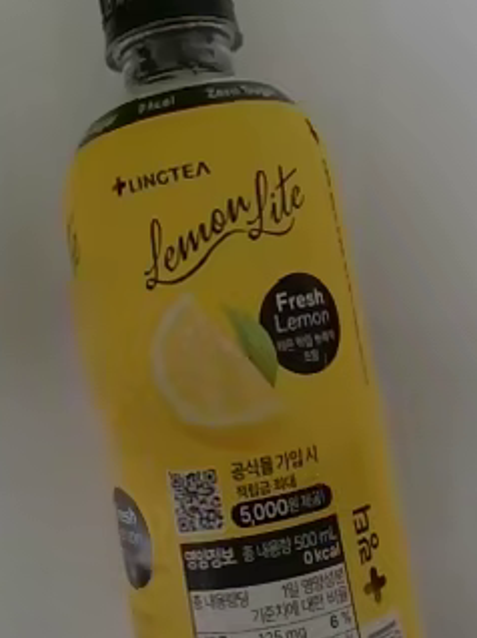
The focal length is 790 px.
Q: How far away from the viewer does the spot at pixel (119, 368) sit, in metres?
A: Approx. 0.158 metres.
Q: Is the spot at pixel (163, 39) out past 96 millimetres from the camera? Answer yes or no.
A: Yes.
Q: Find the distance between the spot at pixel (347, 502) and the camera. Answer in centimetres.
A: Approx. 15.6 centimetres.
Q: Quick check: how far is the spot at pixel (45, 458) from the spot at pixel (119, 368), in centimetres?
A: Approx. 6.9 centimetres.
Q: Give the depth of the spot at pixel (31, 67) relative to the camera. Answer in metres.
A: Approx. 0.214 metres.
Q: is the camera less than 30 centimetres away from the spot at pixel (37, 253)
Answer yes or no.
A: Yes.
